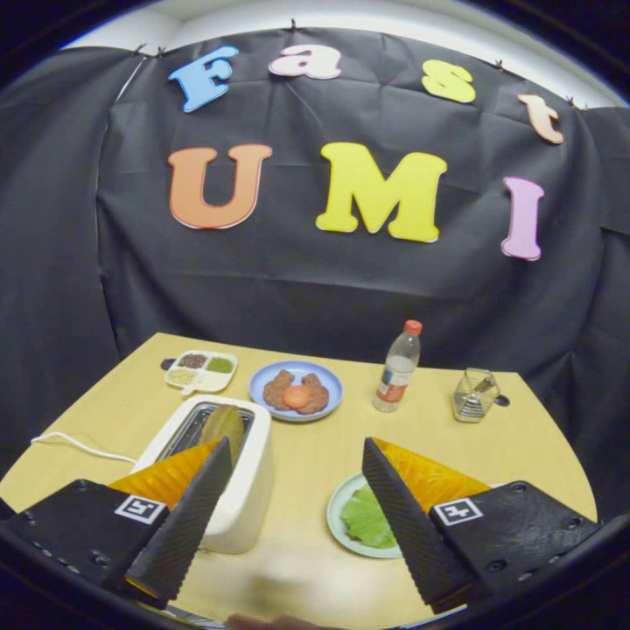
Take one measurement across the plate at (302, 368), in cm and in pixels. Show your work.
True span ~ 19.9 cm
Edges: (249, 391), (342, 391)
Apparent span = 342 - 249 = 93 px
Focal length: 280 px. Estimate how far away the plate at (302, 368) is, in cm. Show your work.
Distance from the camera = focal length * true span / apparent span = 280 * 19.9 / 93 = 59.9 cm
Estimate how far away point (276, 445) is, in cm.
45.1
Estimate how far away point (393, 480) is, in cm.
9.6
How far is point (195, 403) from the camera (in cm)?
32.0
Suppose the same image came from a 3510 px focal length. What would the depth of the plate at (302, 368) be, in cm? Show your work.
Distance from the camera = focal length * true span / apparent span = 3510 * 19.9 / 93 = 751.1 cm
